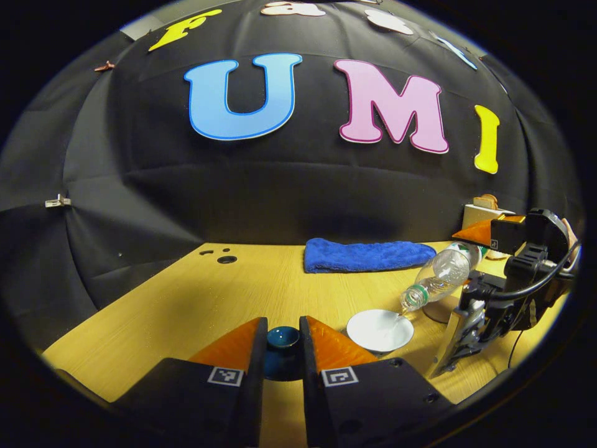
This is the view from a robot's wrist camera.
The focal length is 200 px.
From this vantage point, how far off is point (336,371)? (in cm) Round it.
About 6 cm

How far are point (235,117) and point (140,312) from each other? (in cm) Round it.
About 53 cm

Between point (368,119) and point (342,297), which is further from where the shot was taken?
Point (368,119)

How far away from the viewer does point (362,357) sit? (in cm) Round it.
About 8 cm

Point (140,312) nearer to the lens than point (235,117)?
Yes

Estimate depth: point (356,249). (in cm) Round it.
About 54 cm

